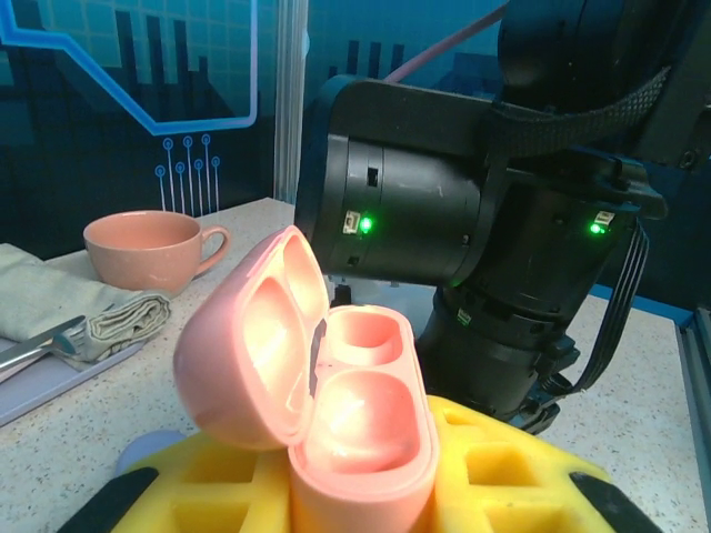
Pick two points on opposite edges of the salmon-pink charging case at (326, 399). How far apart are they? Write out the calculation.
Real span ≈ 4.2 cm
Opposite edges: (221, 283), (427, 511)
Span in the image = sqrt((427 - 221)^2 + (511 - 283)^2) = 307 px
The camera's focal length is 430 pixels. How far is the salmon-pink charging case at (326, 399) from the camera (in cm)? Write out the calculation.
Depth = focal length * real span / span in the image = 430 * 4.2 / 307 = 5.9 cm
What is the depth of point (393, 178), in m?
0.13
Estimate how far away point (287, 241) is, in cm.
8.8
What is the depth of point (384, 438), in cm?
6.6
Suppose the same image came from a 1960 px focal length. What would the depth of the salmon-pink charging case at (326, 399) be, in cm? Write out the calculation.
Depth = focal length * real span / span in the image = 1960 * 4.2 / 307 = 26.8 cm
